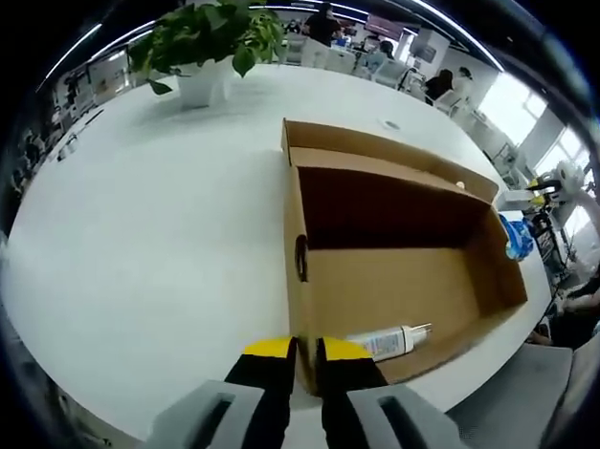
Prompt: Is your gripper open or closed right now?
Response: My gripper looks nearly closed, with its two fingertips close together at the edge of the box.

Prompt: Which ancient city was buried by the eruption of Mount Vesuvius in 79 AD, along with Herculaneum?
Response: Pompeii was buried by that eruption.

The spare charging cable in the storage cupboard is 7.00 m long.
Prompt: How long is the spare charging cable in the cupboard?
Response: The spare charging cable is 7.00 m long.

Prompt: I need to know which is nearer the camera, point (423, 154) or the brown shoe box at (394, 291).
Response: The brown shoe box at (394, 291)

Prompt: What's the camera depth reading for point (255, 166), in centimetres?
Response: 27.6 cm

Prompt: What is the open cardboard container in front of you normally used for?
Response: It is normally used for storing or carrying things.

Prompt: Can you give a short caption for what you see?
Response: A robot gripper reaches toward the edge of a brown cardboard box on a white table in a busy office.

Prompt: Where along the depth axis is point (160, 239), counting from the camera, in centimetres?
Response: 19.5 cm

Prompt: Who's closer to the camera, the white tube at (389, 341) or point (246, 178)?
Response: The white tube at (389, 341)

